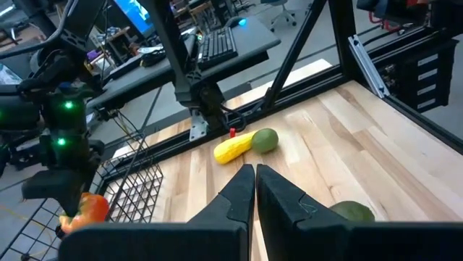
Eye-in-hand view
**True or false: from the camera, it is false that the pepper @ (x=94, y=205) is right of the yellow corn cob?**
True

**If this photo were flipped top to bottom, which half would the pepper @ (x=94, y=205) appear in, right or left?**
Left

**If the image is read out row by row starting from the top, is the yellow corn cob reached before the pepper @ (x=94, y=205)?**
Yes

